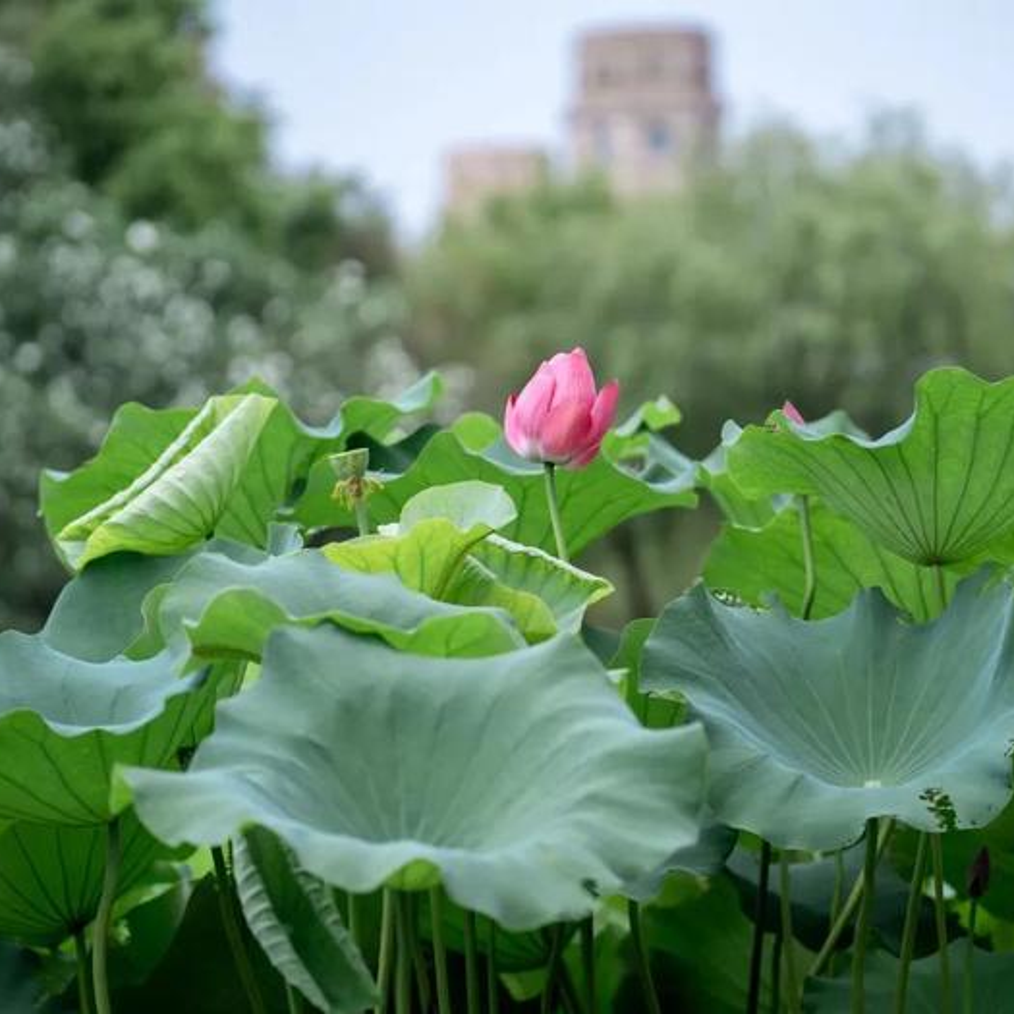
(1) The lotus bud at (561, 412) or the large green lotus leaf at (437, 777), farther from camera? Tell me briefly.
Solution: Probably the lotus bud.
(2) What is the length of the large green lotus leaf at (437, 777) at its widest or tallest, whichever is longer? Answer in a sentence.
Solution: I make the large green lotus leaf at (437, 777) about 0.48 m.
(3) How wide is the lotus bud at (561, 412), so I know how far to open the claw? Tell me briefly.
Solution: 0.11 m wide.
(4) Could you tell me how far apart the lotus bud at (561, 412) and the large green lotus leaf at (437, 777) really are? Tell me briefly.
Solution: About 0.64 m, straight-line.
